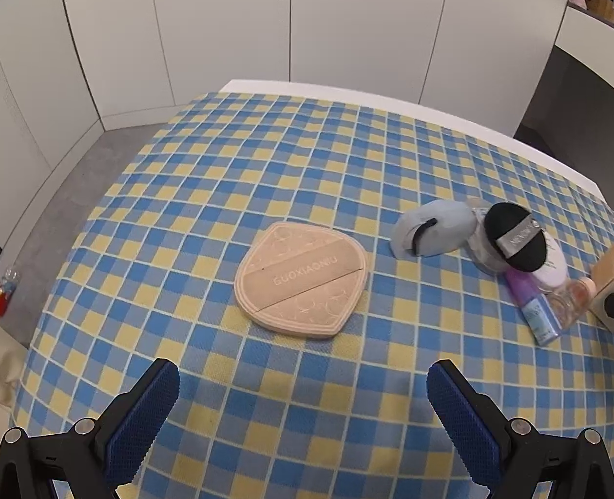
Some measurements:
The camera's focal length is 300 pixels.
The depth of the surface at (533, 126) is 135.9 centimetres.
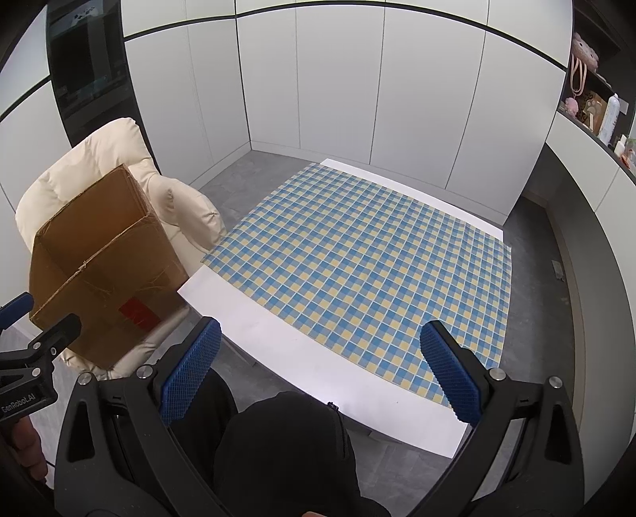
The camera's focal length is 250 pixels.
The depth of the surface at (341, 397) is 29.6 centimetres.
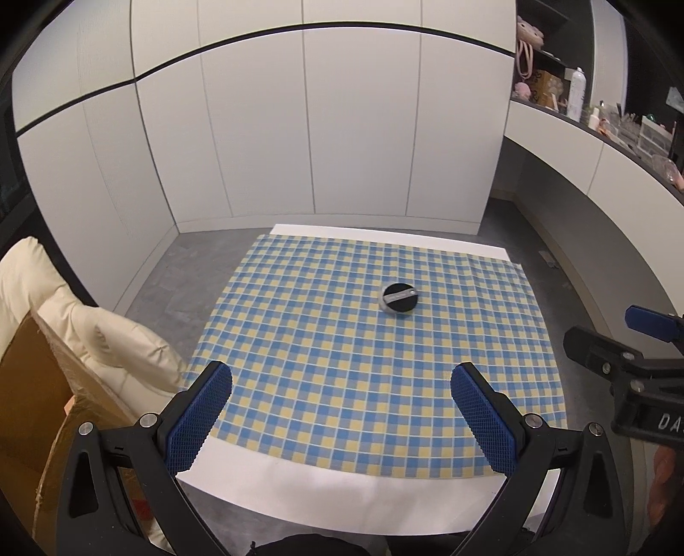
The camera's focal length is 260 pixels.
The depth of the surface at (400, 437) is 27.3 centimetres.
